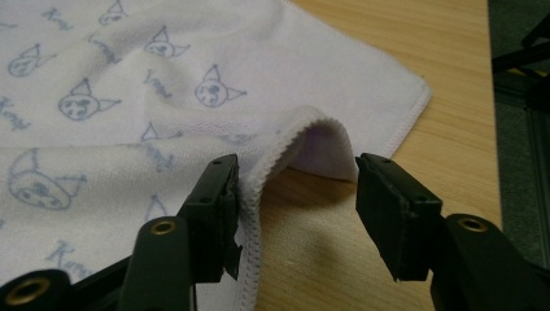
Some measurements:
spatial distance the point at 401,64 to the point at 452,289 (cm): 16.2
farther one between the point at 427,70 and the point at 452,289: point at 427,70
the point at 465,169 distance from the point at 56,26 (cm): 28.4
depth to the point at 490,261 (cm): 5.3
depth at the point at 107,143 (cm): 15.5
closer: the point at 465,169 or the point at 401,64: point at 465,169
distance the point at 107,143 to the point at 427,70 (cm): 20.4
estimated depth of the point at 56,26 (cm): 20.2
